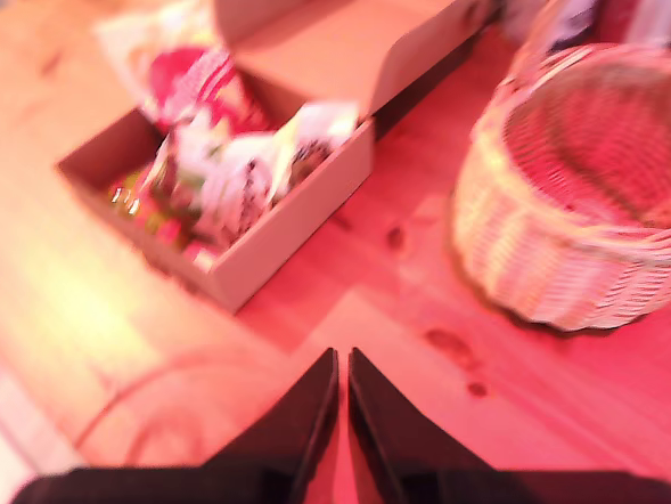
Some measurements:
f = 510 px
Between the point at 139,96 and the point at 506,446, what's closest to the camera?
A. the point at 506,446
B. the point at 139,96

A. the point at 506,446

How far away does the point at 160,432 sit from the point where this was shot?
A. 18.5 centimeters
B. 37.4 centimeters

B. 37.4 centimeters

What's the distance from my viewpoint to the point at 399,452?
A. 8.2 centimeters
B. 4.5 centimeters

A. 8.2 centimeters

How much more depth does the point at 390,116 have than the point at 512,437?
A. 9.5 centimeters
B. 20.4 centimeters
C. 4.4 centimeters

B. 20.4 centimeters

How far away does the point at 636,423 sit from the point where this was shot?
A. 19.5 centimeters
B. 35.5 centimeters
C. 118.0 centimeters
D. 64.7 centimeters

B. 35.5 centimeters

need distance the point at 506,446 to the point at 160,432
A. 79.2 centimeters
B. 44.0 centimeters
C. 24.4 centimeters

C. 24.4 centimeters

